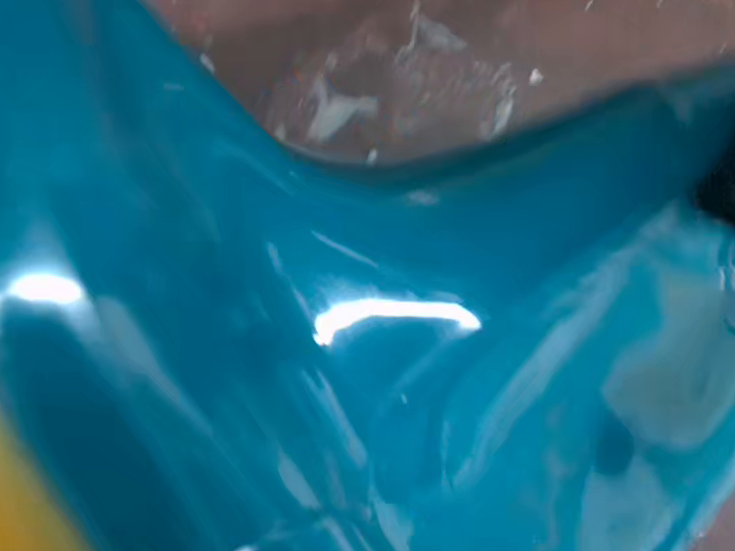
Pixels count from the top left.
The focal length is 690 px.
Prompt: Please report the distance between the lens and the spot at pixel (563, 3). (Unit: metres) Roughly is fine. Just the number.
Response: 0.26

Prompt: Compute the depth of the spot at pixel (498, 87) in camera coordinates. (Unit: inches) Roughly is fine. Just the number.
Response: 9

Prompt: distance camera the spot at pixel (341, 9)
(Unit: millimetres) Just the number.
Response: 191

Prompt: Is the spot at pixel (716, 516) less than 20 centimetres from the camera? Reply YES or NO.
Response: NO.

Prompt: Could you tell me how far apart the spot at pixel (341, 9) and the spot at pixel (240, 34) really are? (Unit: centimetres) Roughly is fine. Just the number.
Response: 3

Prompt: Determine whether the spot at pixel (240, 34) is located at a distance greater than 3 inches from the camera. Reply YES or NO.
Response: YES.

